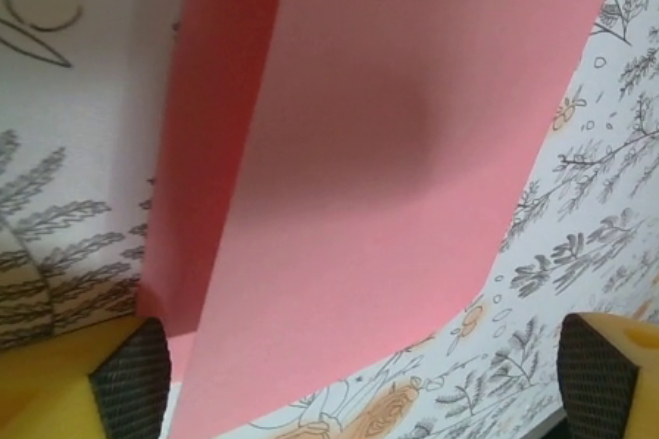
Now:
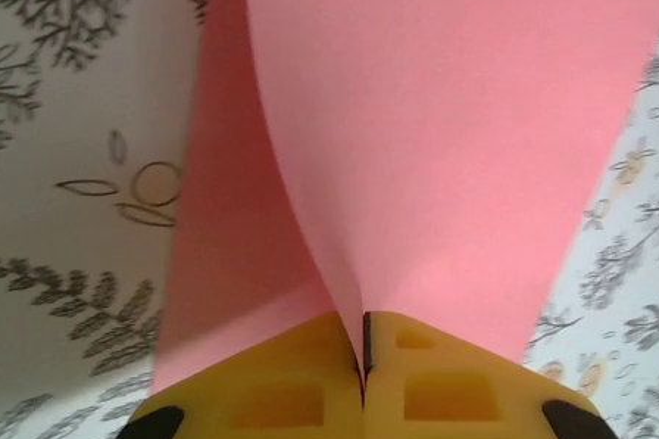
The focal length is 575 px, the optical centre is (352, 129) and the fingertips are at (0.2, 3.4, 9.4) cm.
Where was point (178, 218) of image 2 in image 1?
[72, 57]
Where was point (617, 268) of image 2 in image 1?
[522, 215]
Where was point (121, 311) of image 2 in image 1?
out of view
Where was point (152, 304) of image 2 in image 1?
[13, 165]
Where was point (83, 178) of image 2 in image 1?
out of view
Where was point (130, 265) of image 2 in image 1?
out of view
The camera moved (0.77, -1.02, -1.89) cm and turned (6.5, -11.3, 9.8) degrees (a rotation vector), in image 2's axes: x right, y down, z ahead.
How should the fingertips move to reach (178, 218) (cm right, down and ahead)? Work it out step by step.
In image 1: (72, 57)
Lens distortion: small
Without the rotation = (72, 57) rotated by (-6.5, 11.3, -9.8) degrees = (200, 161)
Shift in y = 161 - 218 = -57 px
Pixels from centre = 161 - 129 = 32 px
Depth = (focal length * move down - pixels from centre * move ahead) / shift = (575 * (-1.02) - 32 * (-1.89)) / (-57) = (-586.5 - (-60.48)) / (-57) = -526.02 / (-57) = 9.2 cm
Right of the camera = (x - centre x) * depth / focal length = (178 - 352) * 9.2 / 575 = -2.8 cm
Down from the camera = (y - centre y) * depth / focal length = (218 - 129) * 9.2 / 575 = 1.4 cm
From the fingertips = (right, down, depth) - fingertips = (-2.8, 1.4, 9.2) - (0.2, 3.4, 9.4) = (-3.0, -2.0, -0.2) cm
Between the fingers? no
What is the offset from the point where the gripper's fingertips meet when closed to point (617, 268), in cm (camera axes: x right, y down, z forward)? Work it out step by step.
In image 1: (522, 215)
Lens distortion: small
Without the rotation = (522, 215) rotated by (-6.5, 11.3, -9.8) degrees = (680, 249)
Shift in x = 680 - 617 = 63 px
Pixels from centre = 680 - 352 = 328 px
Depth = (focal length * move right - pixels from centre * move ahead) / shift = (575 * 0.77 - 328 * (-1.89)) / 63 = (442.75 - (-619.92)) / 63 = 1062.67 / 63 = 16.9 cm
Right of the camera = (x - centre x) * depth / focal length = (617 - 352) * 16.9 / 575 = 7.8 cm
Down from the camera = (y - centre y) * depth / focal length = (268 - 129) * 16.9 / 575 = 4.1 cm
From the fingertips = (right, down, depth) - fingertips = (7.8, 4.1, 16.9) - (0.2, 3.4, 9.4) = (7.6, 0.7, 7.5) cm
Between the fingers? no
